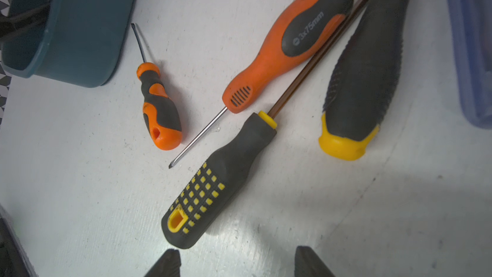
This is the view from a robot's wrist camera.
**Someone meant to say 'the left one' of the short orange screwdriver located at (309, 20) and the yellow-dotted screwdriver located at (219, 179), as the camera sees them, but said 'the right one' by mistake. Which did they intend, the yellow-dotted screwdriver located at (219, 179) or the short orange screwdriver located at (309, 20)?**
the yellow-dotted screwdriver

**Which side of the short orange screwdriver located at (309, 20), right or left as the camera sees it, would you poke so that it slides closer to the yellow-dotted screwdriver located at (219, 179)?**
right

